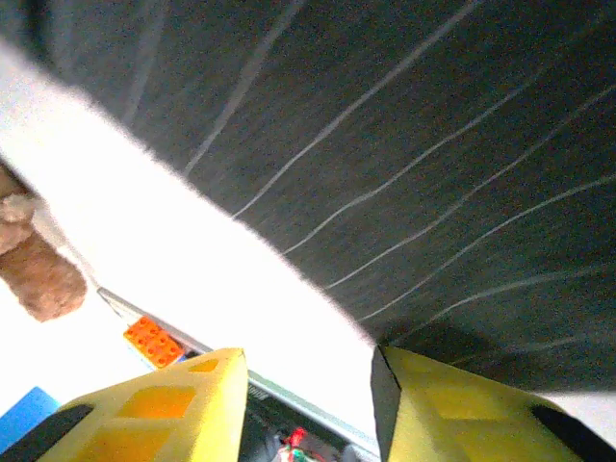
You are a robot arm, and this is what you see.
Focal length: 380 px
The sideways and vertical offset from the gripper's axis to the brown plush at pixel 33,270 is 0.260 m to the left and 0.119 m down.
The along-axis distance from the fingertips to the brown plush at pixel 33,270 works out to 0.225 m.
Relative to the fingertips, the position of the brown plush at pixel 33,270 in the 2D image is higher.
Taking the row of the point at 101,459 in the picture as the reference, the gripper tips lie above it.
